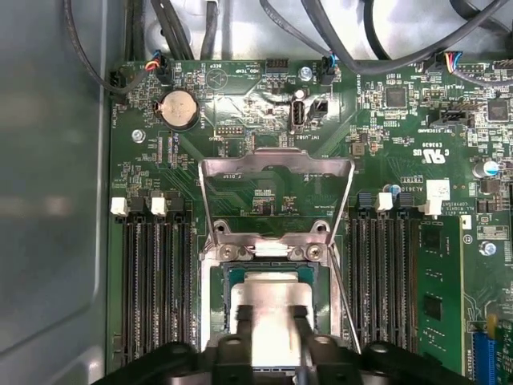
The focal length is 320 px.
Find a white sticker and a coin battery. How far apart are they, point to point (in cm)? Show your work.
White sticker: at (438, 190), depth: about 17.7 cm
Coin battery: at (178, 108), depth: about 17.4 cm
Gap across the image: about 15.2 cm
Depth gap = 17.7 - 17.4 = 0.3 cm
Distance = sqrt(gap across the image^2 + depth gap^2) = sqrt(15.2^2 + 0.3^2) = 15.2 cm
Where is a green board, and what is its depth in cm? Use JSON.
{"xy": [385, 144], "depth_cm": 17.9}
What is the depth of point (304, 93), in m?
0.18
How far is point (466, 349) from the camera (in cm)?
17.2
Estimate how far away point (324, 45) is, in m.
0.19
